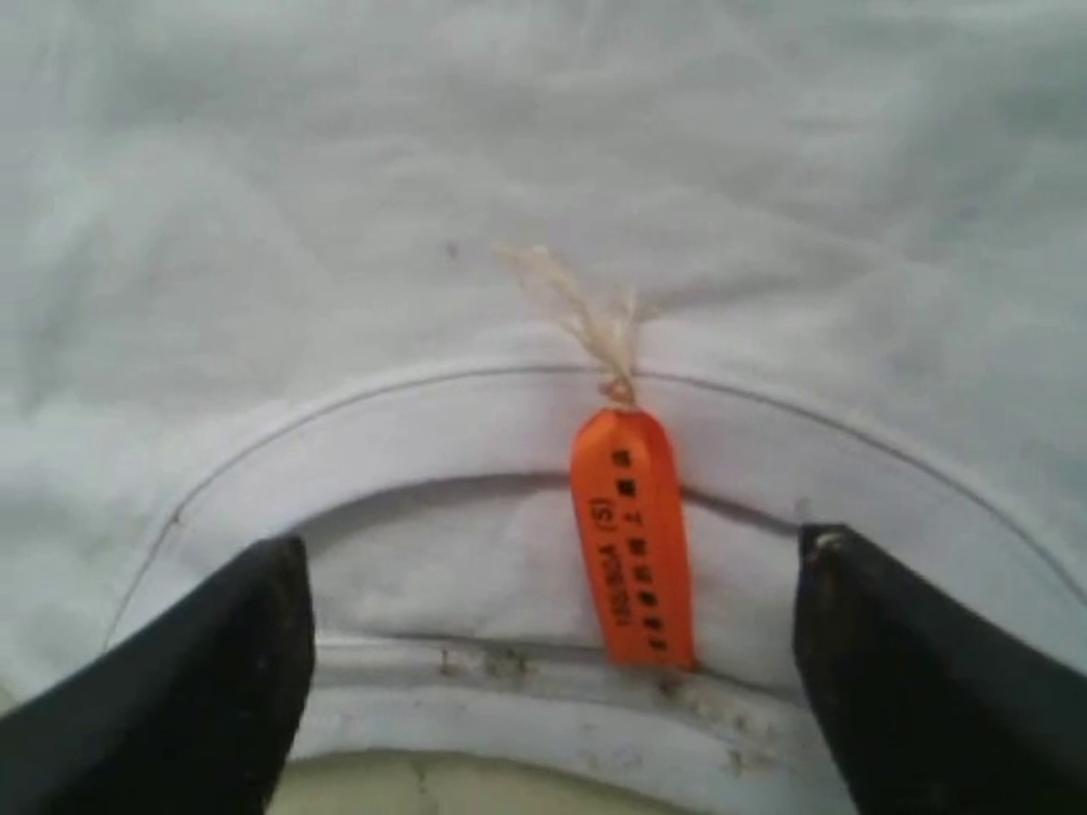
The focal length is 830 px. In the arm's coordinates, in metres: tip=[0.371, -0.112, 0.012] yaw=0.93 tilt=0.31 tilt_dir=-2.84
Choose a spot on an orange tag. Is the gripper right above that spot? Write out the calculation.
Orange tag: at (629, 505)
Where the gripper would land: (577, 547)
Error right in the picture ≈ 0.009 m
Error up in the picture ≈ 0.008 m
Picture right, in the arm's axes = (cos(yaw), sin(yaw)) = (cos(0.93), sin(0.93)) = (0.598, 0.802)
Picture up, in the arm's axes = (-sin(yaw), cos(yaw)) = (-0.802, 0.598)
Move = error right × picture right + error up × picture up = 0.009 × (0.598, 0.802) + 0.008 × (-0.802, 0.598) = (-0.001, 0.012) m
Target = tip + move = (0.371, -0.112) + (-0.001, 0.012) = (0.370, -0.100) m
Distance to move = √((-0.001)² + 0.012²) = 0.012 m
Lined up (within 0.02 m)? 0.012 < 0.02, so yes
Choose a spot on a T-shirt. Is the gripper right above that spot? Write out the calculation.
T-shirt: at (269, 335)
Where the gripper would land: (577, 547)
Error right in the picture ≈ -0.064 m
Error up in the picture ≈ 0.030 m
Picture right, in the arm's axes = (cos(yaw), sin(yaw)) = (cos(0.93), sin(0.93)) = (0.598, 0.802)
Picture up, in the arm's axes = (-sin(yaw), cos(yaw)) = (-0.802, 0.598)
Move = error right × picture right + error up × picture up = -0.064 × (0.598, 0.802) + 0.030 × (-0.802, 0.598) = (-0.062, -0.033) m
Target = tip + move = (0.371, -0.112) + (-0.062, -0.033) = (0.309, -0.145) m
Distance to move = √((-0.062)² + (-0.033)²) = 0.070 m
Lined up (within 0.02 m)? 0.070 ≥ 0.02, so no
